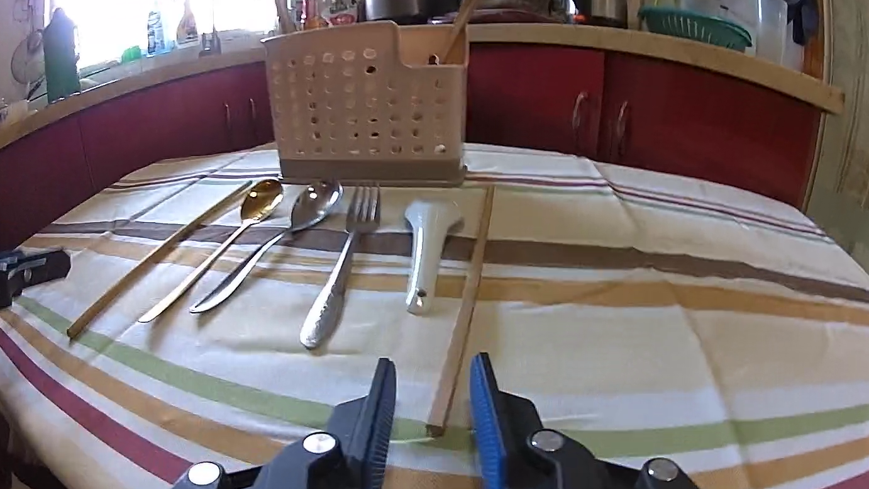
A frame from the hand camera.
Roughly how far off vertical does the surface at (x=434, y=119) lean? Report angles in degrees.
2
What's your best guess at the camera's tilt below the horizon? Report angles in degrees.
28
